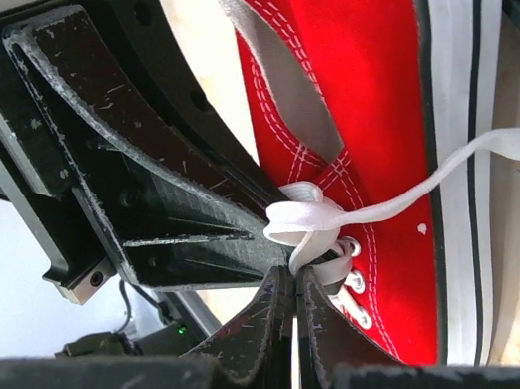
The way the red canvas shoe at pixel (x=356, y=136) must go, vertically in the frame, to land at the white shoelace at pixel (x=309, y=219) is down.
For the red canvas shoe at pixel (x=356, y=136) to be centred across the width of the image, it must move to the left.
